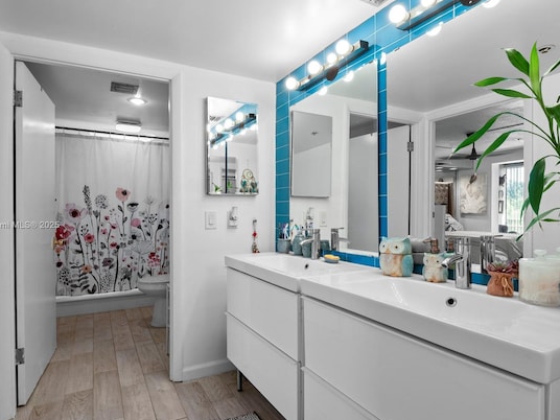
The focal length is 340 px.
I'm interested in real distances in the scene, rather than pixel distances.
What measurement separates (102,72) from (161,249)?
7.23ft

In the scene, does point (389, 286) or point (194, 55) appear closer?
point (389, 286)

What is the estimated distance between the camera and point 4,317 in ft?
5.88

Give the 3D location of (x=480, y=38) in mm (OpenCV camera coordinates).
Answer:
(779, -670, 1417)

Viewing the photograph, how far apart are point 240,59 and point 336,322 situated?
1.82m

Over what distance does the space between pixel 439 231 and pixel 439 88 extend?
64 cm

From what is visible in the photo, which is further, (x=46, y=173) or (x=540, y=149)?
(x=46, y=173)

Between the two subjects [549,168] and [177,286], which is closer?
[549,168]

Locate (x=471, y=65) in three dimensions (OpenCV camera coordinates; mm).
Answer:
(766, -578, 1448)

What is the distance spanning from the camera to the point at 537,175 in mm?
961

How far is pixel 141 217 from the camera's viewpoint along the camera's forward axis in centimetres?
394

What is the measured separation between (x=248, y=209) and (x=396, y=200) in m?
1.17

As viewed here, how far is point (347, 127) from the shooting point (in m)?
2.08

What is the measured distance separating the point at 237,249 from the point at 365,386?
1.57 m

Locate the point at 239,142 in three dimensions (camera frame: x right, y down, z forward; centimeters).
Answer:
(-30, -50, 255)

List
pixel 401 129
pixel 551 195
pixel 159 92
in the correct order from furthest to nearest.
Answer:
pixel 159 92, pixel 401 129, pixel 551 195

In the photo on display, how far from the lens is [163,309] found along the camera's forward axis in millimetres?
3384

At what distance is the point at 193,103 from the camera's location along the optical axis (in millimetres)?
2388

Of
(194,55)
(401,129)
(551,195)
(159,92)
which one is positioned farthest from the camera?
(159,92)

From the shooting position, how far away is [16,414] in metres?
1.82

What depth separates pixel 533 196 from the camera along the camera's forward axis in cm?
96

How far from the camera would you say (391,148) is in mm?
1819

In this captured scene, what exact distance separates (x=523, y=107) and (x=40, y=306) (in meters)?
2.87
